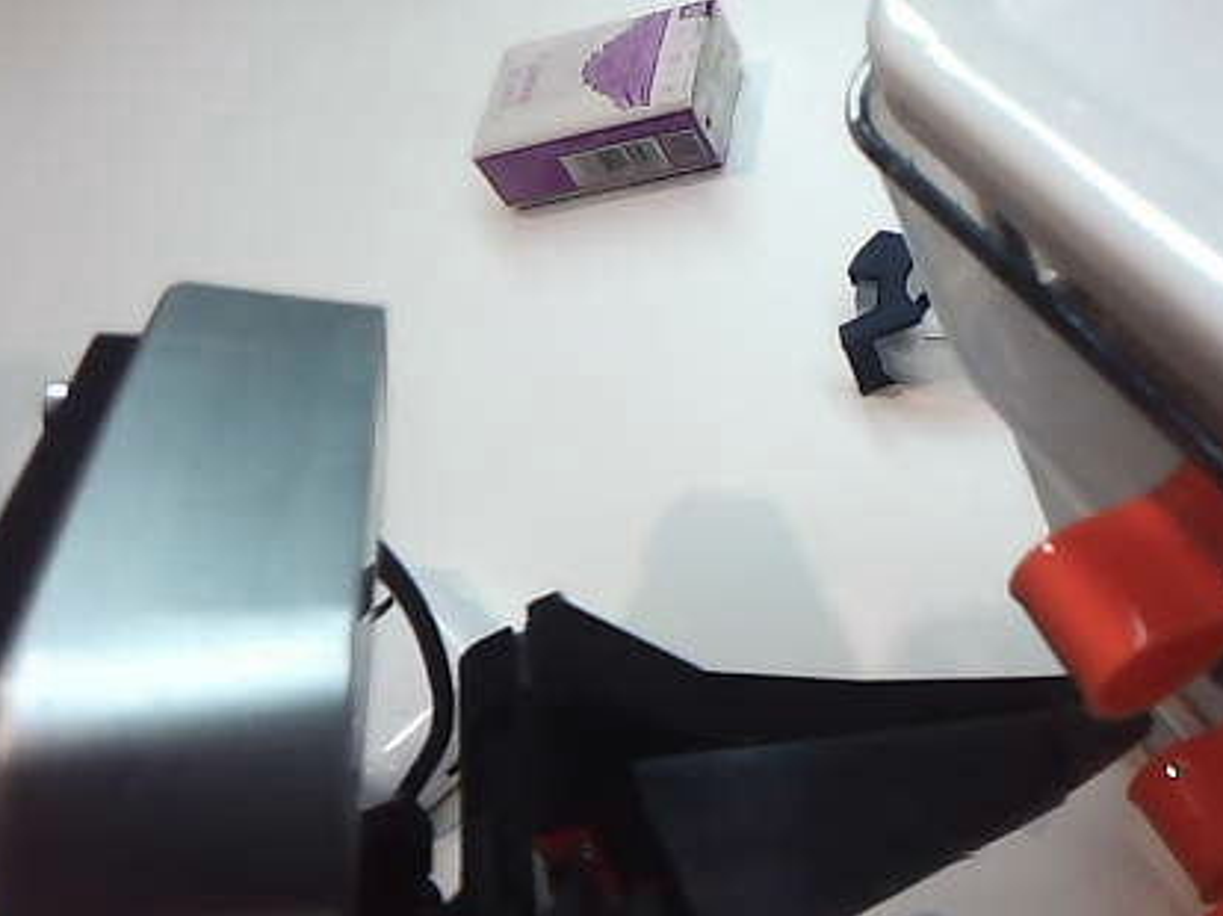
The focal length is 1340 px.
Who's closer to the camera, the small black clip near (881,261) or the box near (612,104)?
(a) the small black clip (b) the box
a
